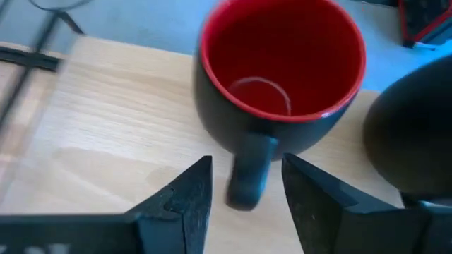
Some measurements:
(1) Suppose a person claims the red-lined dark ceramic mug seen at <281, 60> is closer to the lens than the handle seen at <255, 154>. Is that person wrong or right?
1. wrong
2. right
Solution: 1
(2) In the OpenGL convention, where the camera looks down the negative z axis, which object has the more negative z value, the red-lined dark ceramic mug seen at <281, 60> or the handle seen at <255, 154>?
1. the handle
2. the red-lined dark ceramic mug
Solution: 2
